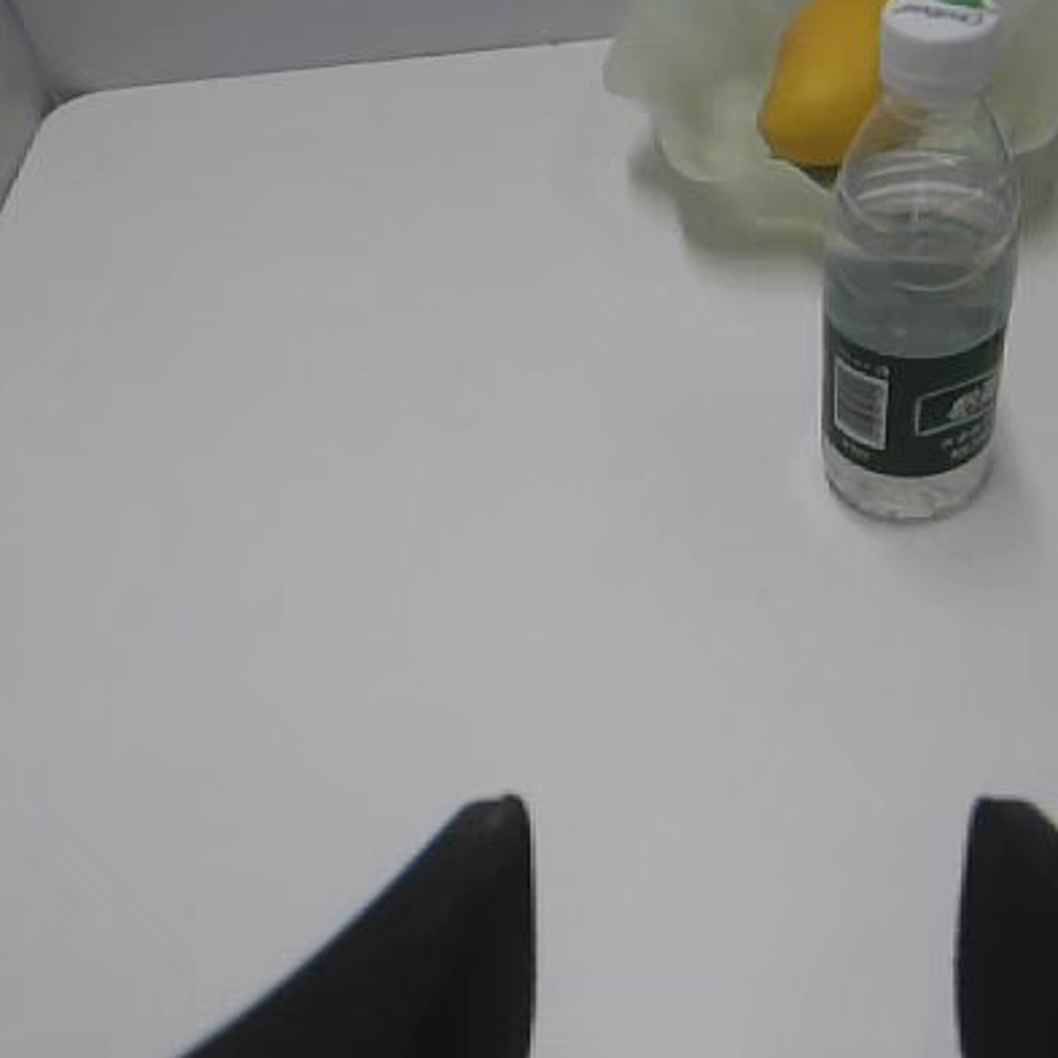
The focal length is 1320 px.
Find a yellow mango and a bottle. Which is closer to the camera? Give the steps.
Yellow mango: at (825, 90), depth ≈ 55.5 cm
Bottle: at (924, 195), depth ≈ 36.5 cm
Comparison: 36.5 < 55.5
Answer: bottle
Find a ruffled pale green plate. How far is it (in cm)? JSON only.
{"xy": [693, 49], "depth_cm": 61.1}
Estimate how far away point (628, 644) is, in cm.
42.9
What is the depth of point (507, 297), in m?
0.550
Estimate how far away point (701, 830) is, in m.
0.383
